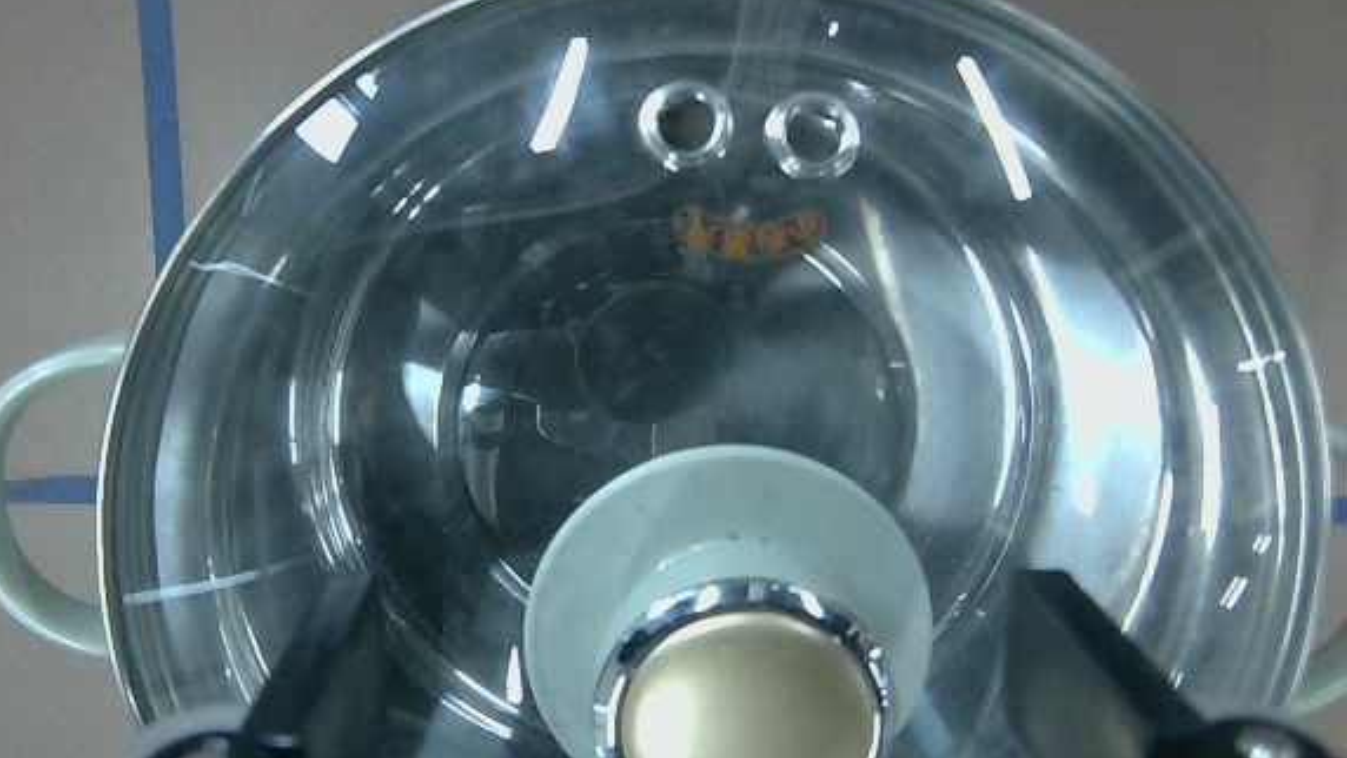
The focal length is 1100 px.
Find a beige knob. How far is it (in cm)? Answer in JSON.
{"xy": [752, 723], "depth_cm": 15.5}
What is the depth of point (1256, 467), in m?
0.217
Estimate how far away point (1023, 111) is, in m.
0.200
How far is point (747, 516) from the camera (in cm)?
16.6
